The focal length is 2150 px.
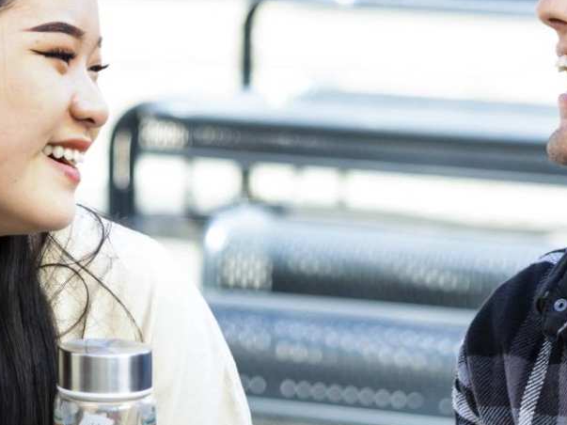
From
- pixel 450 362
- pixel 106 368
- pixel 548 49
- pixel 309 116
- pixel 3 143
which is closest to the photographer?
pixel 106 368

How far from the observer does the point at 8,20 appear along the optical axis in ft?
8.27

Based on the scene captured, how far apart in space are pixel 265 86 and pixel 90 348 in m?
6.59

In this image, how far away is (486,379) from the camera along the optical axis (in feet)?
8.48

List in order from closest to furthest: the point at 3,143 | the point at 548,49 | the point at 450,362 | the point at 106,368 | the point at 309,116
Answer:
1. the point at 106,368
2. the point at 3,143
3. the point at 450,362
4. the point at 309,116
5. the point at 548,49

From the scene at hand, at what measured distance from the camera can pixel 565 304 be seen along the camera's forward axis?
252cm

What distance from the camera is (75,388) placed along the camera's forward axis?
2.00m

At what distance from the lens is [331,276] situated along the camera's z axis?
5.09 m

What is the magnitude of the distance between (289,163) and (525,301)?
12.9ft

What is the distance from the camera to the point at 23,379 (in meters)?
2.54

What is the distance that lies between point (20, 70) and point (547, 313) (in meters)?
0.68

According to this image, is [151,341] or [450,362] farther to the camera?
[450,362]

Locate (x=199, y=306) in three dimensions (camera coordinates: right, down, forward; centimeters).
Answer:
(-11, 12, 272)

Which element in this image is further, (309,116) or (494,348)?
(309,116)

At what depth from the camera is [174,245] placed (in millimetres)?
7574

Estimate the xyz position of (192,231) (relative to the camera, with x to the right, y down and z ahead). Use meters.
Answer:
(-0.33, 0.07, 7.86)

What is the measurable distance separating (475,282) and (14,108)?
2.64m

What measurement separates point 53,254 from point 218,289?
246cm

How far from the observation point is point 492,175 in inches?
247

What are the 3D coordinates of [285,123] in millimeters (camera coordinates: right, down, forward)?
(5, -264, 6392)

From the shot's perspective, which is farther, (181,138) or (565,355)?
(181,138)

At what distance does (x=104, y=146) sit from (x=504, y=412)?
726 cm

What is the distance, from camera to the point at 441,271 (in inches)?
199
